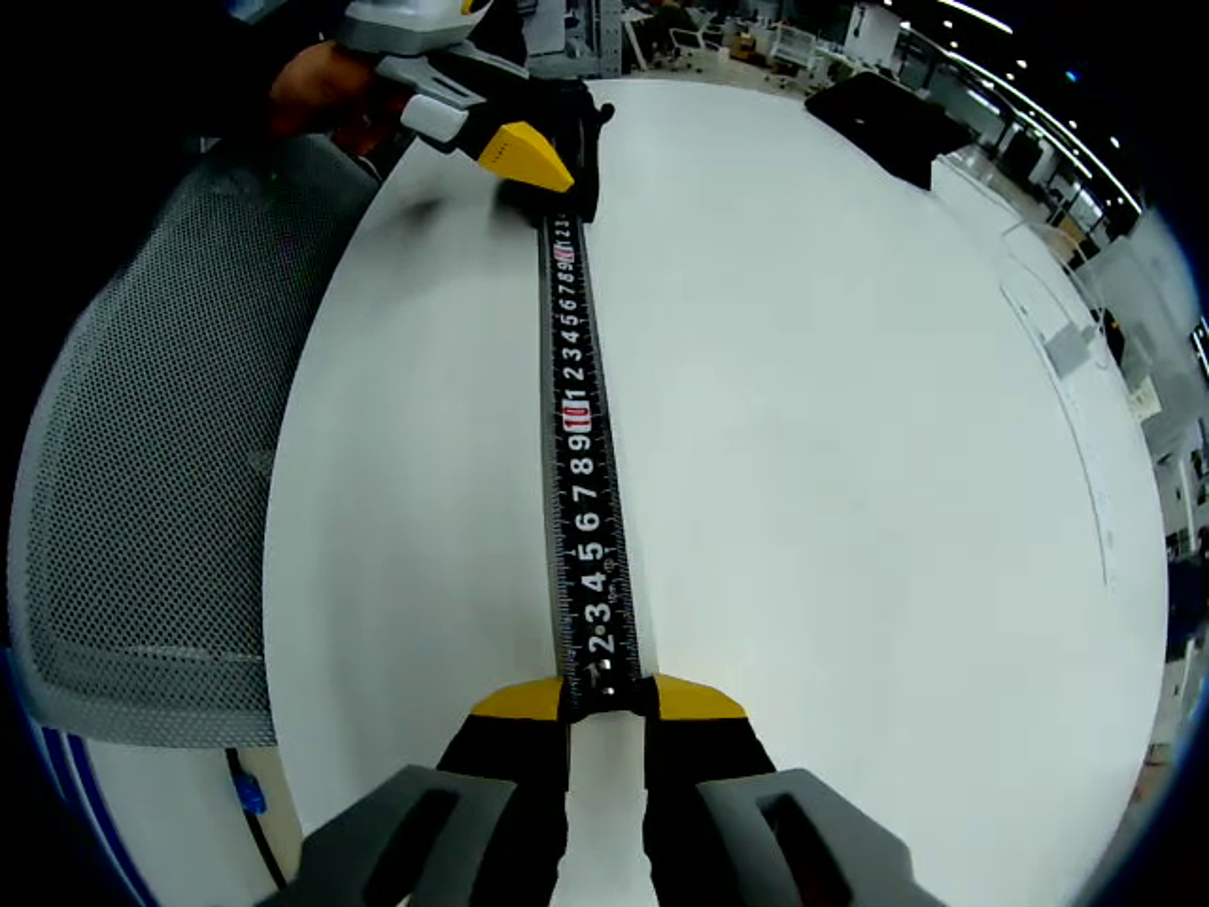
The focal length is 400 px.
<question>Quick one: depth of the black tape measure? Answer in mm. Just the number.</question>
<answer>119</answer>
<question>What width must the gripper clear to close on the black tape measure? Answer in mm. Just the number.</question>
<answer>23</answer>
